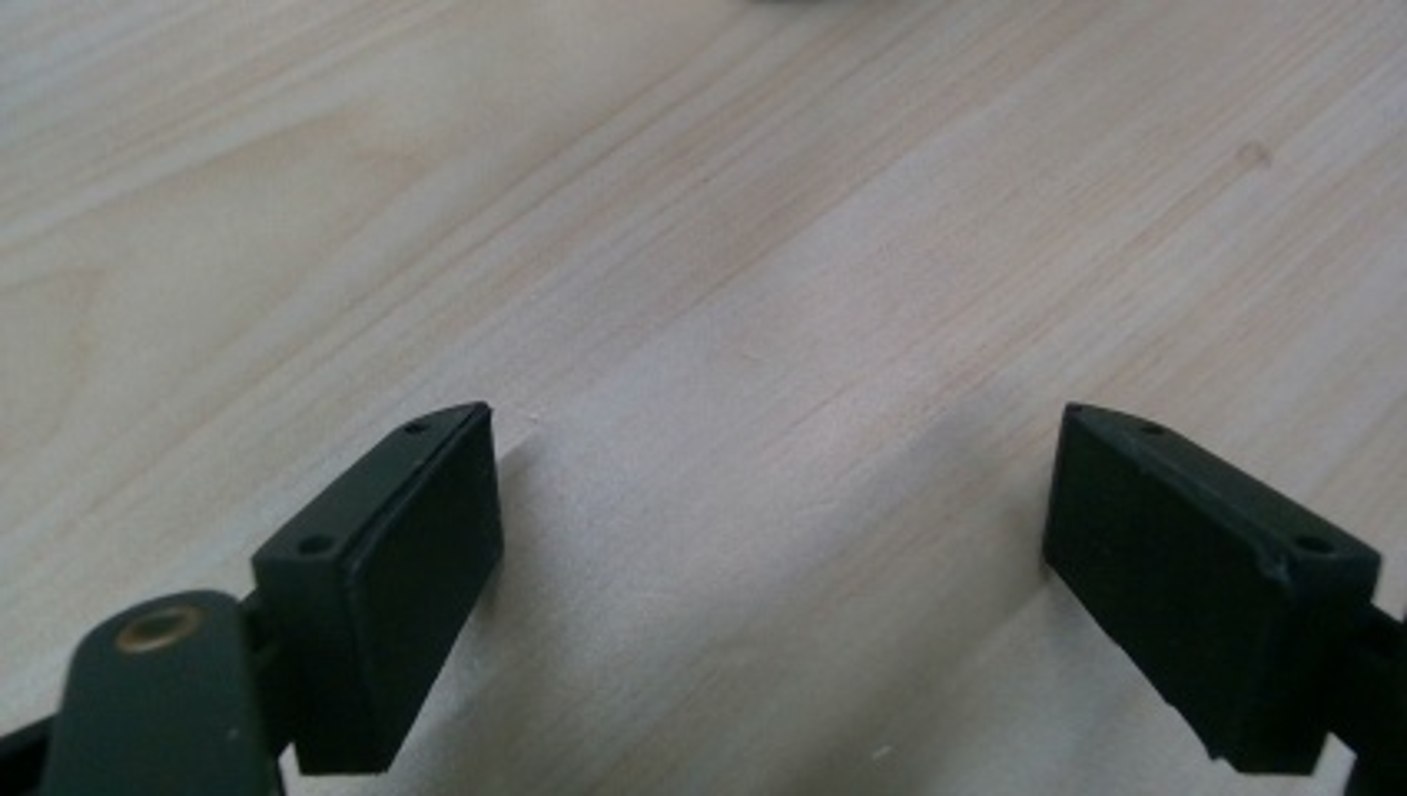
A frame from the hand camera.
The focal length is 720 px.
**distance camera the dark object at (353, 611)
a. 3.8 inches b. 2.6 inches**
b

